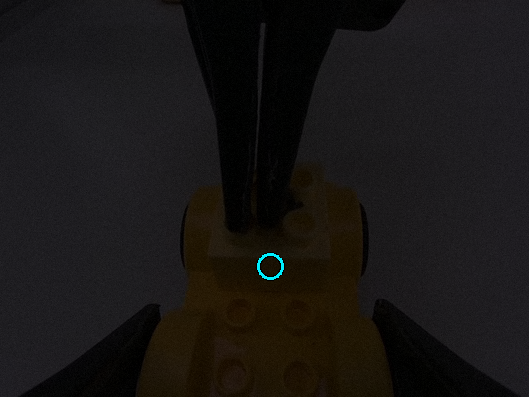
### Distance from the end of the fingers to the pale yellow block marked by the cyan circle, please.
0.020 metres

